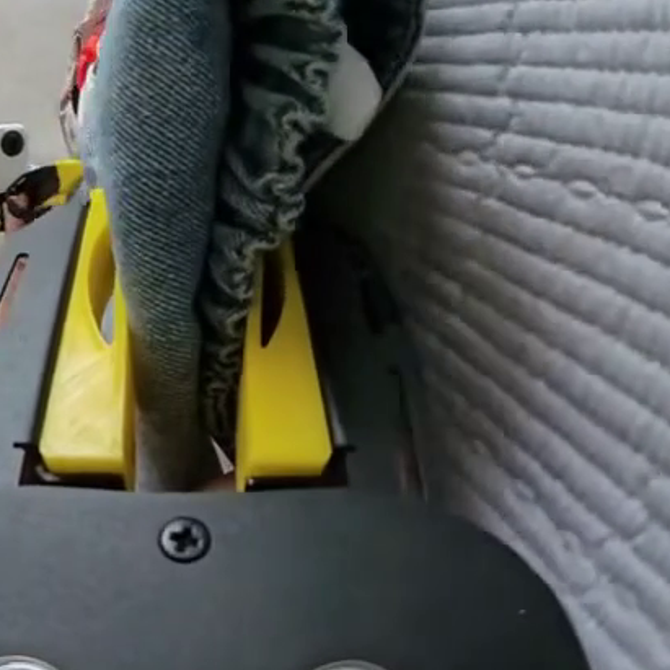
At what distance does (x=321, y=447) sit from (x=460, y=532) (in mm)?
24

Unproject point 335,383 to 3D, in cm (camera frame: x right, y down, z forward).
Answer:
(0.0, 0.8, 7.8)

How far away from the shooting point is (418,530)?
0.060 meters

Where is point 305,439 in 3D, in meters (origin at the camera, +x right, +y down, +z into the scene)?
(-0.004, 0.016, 0.072)

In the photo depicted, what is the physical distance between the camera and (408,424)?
0.077 meters

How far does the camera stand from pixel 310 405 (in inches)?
2.96

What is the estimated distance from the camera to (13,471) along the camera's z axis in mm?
55

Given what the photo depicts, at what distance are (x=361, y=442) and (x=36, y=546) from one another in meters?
0.047

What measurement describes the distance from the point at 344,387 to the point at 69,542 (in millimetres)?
47

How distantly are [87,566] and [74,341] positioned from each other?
3.9 cm

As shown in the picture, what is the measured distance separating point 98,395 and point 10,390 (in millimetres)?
15

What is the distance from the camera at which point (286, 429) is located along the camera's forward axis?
0.072 meters

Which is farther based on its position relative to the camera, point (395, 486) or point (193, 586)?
point (395, 486)

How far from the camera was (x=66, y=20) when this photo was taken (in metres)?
1.076

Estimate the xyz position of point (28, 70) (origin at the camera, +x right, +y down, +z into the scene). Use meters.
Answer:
(-1.003, -0.841, 1.102)

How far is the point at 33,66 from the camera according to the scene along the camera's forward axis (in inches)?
43.36

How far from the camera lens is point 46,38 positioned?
42.24 inches

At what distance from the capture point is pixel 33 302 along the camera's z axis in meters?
0.071

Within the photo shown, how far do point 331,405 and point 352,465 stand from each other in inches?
0.41
